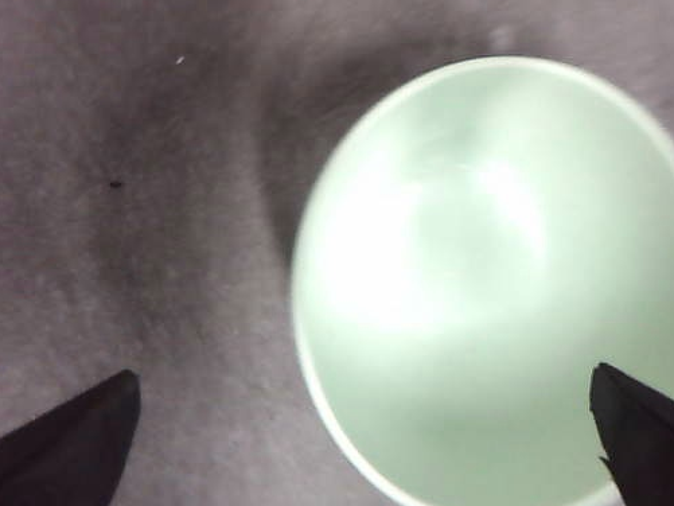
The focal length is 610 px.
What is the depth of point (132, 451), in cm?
20.5
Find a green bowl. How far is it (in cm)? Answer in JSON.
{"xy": [506, 236], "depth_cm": 23.8}
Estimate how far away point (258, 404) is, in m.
0.216
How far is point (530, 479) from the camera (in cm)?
19.4
